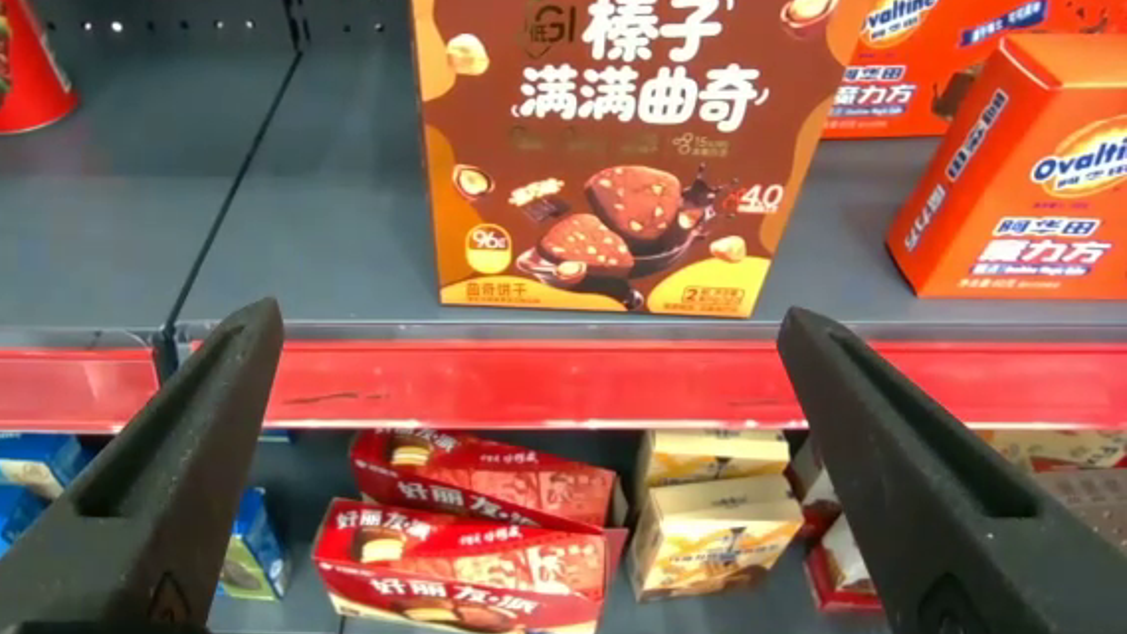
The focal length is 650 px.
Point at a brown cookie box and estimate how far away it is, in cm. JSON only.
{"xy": [613, 145], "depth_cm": 21.9}
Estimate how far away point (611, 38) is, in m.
0.192
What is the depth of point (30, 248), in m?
0.330
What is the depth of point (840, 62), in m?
0.192
